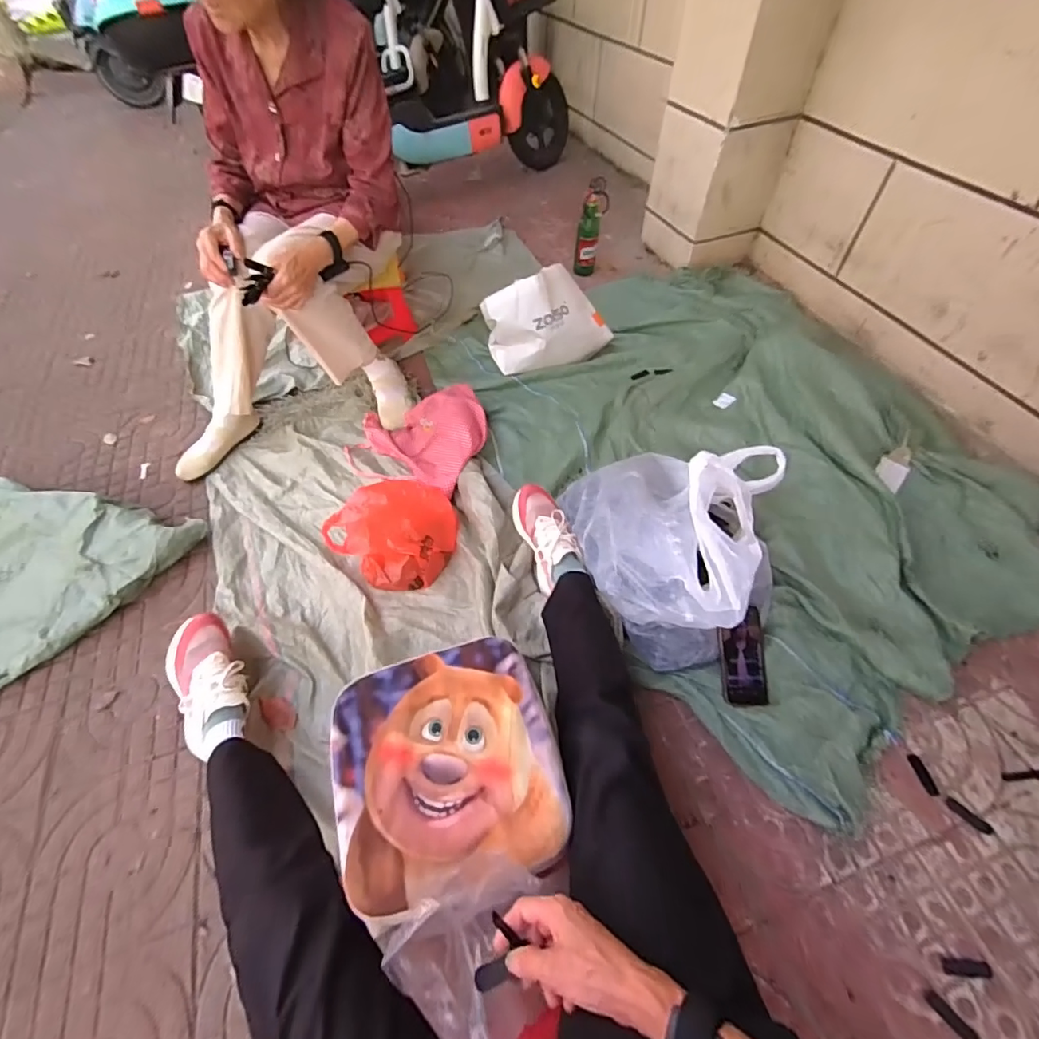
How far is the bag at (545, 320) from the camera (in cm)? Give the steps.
Edges: (490, 355), (589, 299)
Actual size ≈ 29.5 cm
Apparent size = sqrt((589 - 490)^2 + (355 - 299)^2) = 114 px
Focal length ≈ 500 px
Distance = focal length * actual size / apparent size = 500 * 29.5 / 114 = 129.4 cm
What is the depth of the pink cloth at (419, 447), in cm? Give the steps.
Edges: (366, 414), (460, 473)
Actual size ≈ 26.8 cm
Apparent size = sqrt((460 - 366)^2 + (473 - 414)^2) = 111 px
Distance = focal length * actual size / apparent size = 500 * 26.8 / 111 = 120.7 cm
